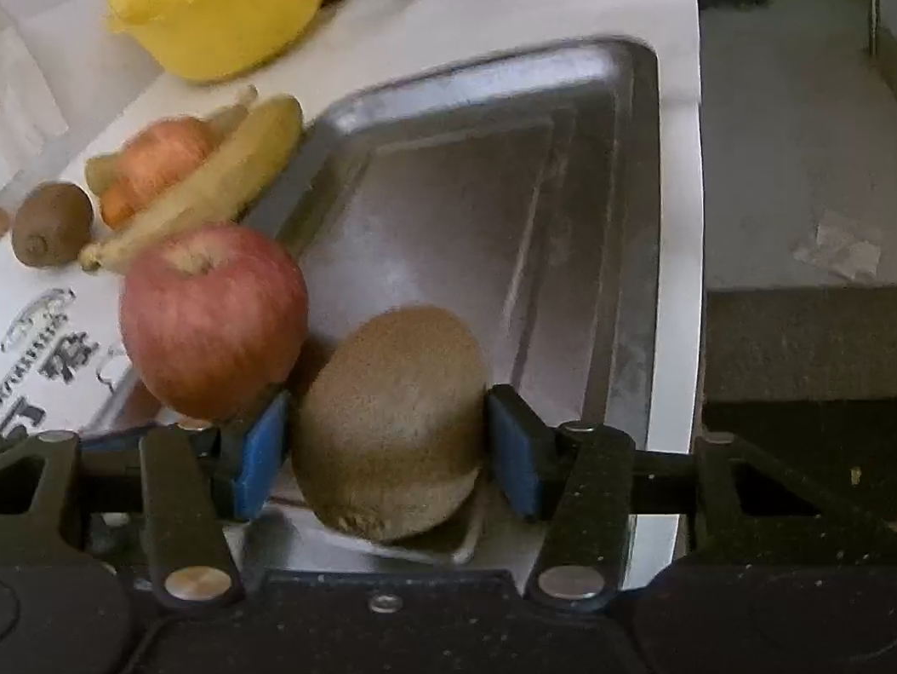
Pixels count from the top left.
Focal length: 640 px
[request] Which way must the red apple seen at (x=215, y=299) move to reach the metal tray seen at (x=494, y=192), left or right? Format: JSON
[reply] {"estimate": "right"}
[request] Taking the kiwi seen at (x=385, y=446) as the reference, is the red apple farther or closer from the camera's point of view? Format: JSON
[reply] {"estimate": "farther"}
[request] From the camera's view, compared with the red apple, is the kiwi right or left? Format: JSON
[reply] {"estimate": "right"}
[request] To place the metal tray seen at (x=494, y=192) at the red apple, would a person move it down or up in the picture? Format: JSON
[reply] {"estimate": "down"}
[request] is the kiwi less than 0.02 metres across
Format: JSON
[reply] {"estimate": false}
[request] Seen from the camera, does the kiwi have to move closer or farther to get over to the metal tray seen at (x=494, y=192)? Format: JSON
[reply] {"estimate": "farther"}
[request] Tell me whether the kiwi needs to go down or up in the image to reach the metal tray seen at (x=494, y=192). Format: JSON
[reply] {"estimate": "up"}
